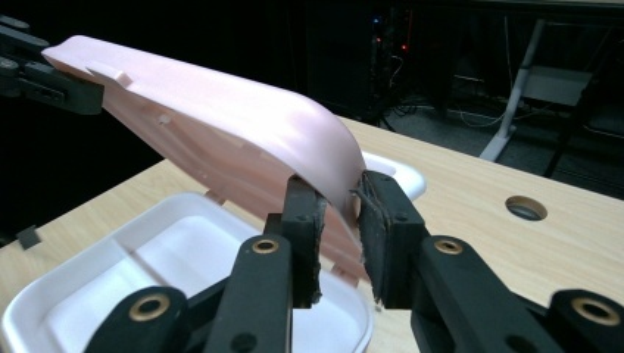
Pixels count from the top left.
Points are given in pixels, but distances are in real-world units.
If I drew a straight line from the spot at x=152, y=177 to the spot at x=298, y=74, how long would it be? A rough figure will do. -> 122 centimetres.
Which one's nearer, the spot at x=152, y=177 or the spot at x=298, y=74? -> The spot at x=152, y=177.
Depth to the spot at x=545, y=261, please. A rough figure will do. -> 36 centimetres.
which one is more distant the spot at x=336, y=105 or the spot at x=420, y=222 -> The spot at x=336, y=105.
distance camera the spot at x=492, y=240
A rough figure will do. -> 39 centimetres.
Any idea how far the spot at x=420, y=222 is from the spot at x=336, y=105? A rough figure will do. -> 170 centimetres.
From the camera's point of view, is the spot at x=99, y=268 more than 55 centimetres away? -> No.
